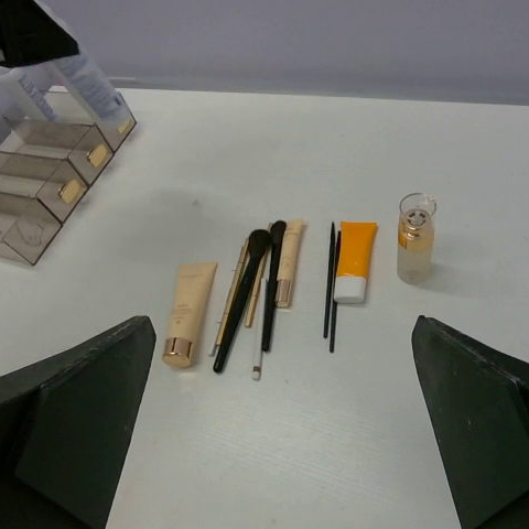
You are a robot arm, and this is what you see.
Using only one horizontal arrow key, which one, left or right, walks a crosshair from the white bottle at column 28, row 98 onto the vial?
right
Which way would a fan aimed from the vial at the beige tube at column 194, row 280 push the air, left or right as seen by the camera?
left
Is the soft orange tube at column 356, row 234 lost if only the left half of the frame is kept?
yes
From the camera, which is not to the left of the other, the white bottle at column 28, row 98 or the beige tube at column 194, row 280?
the beige tube
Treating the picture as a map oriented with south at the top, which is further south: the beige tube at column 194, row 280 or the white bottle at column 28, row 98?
the white bottle
